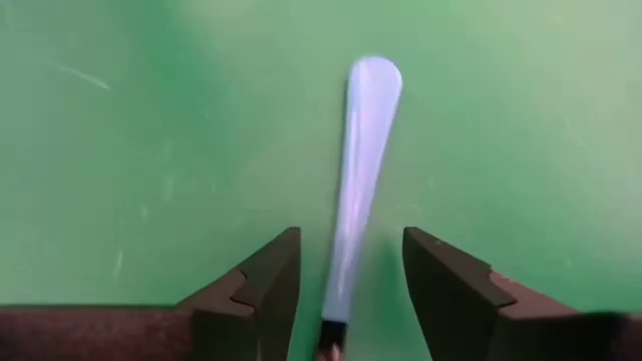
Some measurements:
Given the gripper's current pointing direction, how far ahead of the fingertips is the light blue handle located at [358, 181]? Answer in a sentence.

The forward offset of the light blue handle located at [358, 181] from the gripper's fingertips along the approach axis is 2.0 cm.

